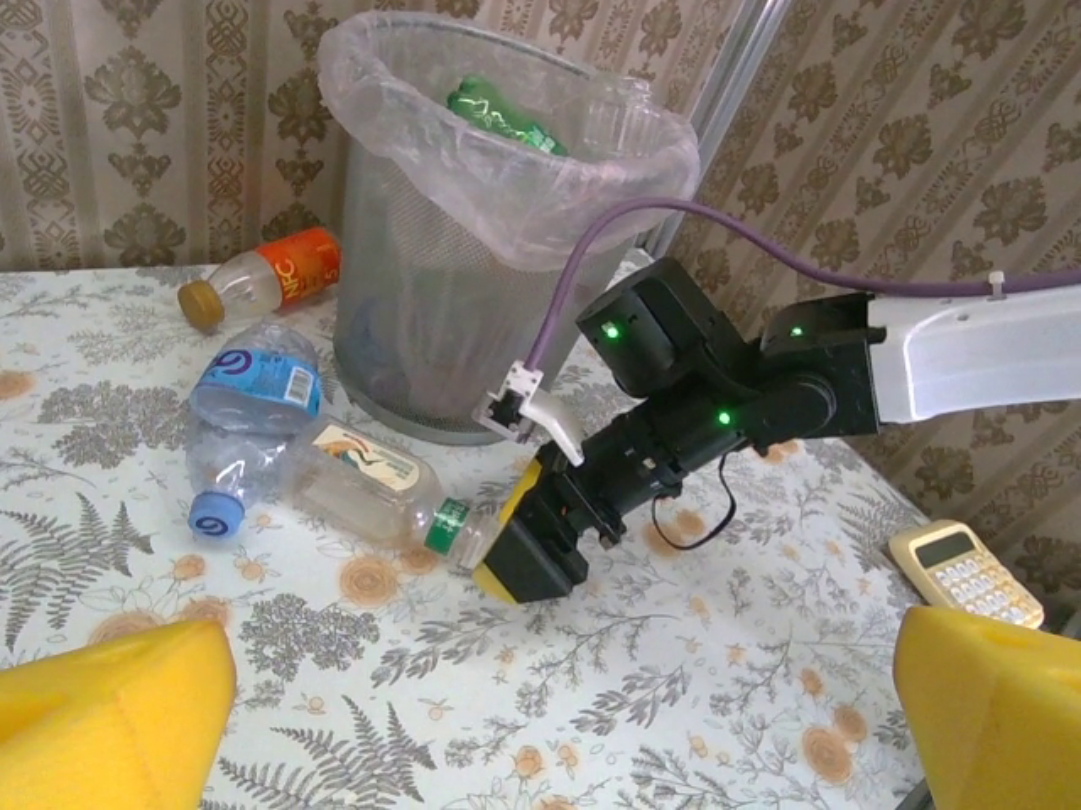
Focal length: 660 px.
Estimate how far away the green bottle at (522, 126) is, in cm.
55.4
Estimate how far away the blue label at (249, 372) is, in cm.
49.1
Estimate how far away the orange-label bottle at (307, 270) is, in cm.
61.6
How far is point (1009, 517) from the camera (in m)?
0.743
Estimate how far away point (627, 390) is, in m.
0.404
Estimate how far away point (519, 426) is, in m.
0.423
